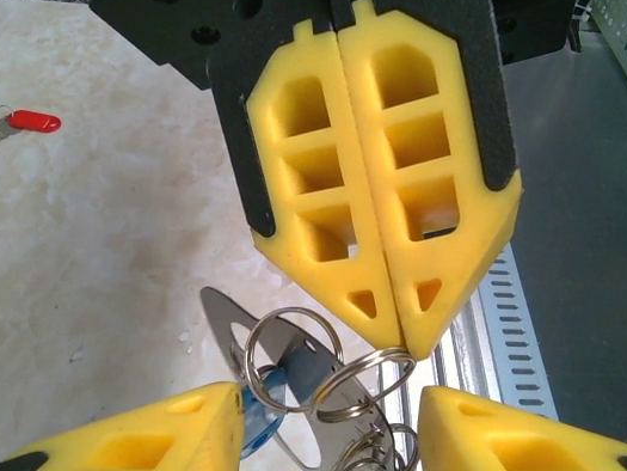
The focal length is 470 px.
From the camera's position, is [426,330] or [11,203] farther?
[11,203]

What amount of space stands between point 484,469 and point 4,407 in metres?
0.34

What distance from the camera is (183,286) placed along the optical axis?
1.215 feet

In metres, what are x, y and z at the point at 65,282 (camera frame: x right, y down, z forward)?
(-0.190, 0.036, 0.364)

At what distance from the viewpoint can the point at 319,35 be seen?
0.08 m

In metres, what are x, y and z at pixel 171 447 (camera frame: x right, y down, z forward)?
(-0.021, 0.031, 0.070)

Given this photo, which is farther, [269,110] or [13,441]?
[13,441]

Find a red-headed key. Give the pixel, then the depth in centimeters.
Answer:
(25,122), 45.1 centimeters

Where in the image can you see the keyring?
(336, 404)

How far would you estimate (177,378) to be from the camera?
32.9 centimetres

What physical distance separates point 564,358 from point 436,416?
1.109ft

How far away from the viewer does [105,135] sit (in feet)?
1.49

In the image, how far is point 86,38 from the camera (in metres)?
0.54

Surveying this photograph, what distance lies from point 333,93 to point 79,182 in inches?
15.64

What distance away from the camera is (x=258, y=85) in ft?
0.29

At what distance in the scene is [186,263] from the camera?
382 mm

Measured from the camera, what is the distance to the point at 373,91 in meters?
0.08

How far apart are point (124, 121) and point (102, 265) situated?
166 millimetres

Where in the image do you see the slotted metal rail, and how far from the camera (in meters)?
(505,328), 0.370 meters

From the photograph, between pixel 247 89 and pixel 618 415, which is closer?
pixel 247 89
